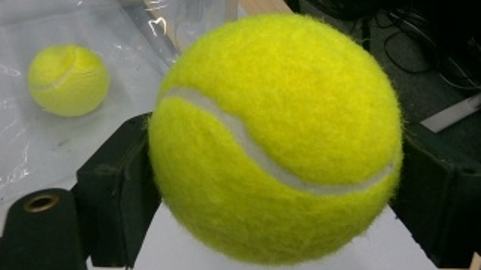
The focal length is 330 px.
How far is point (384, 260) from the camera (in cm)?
31.4
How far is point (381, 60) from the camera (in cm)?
150.1
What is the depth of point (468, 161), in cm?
7.1
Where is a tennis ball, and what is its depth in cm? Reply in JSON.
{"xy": [275, 129], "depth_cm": 6.1}
